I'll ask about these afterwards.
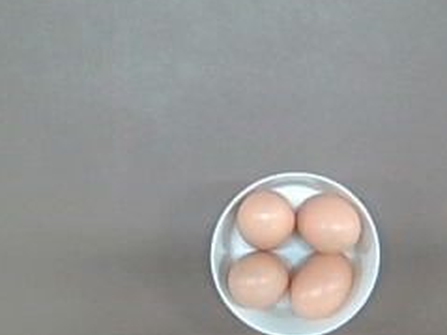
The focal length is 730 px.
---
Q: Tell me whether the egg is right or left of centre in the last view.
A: right
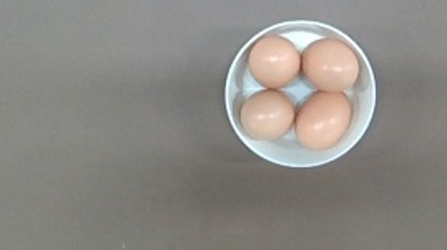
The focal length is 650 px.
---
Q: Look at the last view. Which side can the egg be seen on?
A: right
